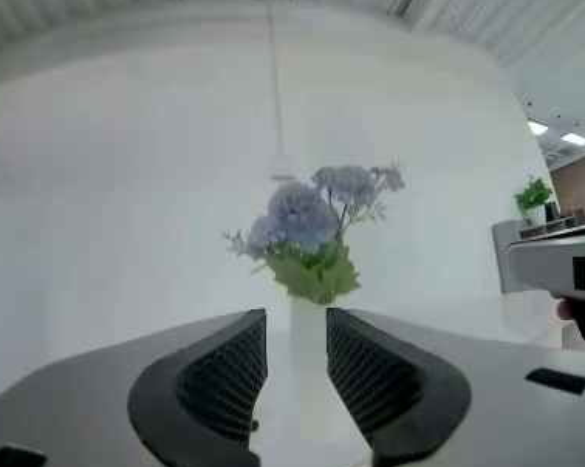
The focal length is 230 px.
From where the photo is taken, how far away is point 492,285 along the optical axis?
938 millimetres

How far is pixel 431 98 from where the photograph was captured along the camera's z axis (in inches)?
41.84

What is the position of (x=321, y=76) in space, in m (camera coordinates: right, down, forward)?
(0.139, -0.766, 0.975)

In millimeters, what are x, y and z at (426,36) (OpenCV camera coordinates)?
(994, -1414, 1181)

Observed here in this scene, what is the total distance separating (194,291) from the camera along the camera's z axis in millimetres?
774

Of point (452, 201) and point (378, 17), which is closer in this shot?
point (452, 201)

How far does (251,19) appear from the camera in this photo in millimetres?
983

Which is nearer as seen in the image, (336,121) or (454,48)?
(336,121)

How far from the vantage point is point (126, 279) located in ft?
2.44

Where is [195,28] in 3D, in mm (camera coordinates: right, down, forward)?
(-552, -1097, 927)

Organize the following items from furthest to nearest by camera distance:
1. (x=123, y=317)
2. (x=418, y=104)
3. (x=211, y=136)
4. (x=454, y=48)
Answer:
(x=454, y=48) → (x=418, y=104) → (x=211, y=136) → (x=123, y=317)

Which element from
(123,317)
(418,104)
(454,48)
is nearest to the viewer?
(123,317)

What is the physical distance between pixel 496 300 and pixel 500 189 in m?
0.62

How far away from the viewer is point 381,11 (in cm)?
114.9

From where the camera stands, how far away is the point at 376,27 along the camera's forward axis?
1.11 meters

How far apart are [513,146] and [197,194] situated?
1902mm

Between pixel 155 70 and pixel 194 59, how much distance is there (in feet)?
0.65

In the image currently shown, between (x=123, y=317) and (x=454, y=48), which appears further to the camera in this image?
(x=454, y=48)

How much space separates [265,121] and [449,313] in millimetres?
1140

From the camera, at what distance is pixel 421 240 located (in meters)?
0.92

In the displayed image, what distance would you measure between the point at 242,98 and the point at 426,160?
91.2 centimetres

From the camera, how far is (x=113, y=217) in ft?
2.50

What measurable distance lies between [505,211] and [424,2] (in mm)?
1437
